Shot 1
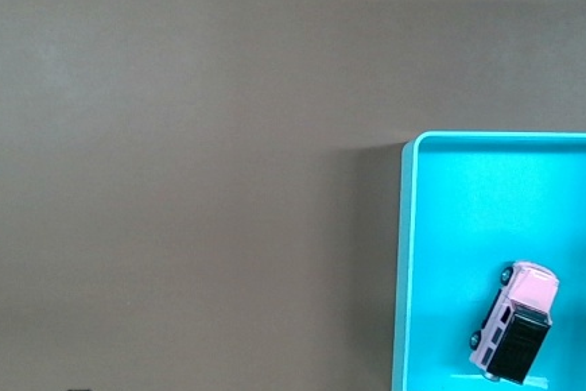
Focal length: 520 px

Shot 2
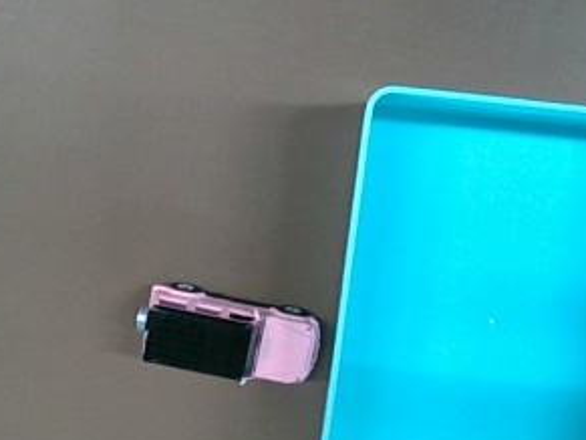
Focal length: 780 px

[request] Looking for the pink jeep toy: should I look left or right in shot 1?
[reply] right
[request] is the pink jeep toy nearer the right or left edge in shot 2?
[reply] left
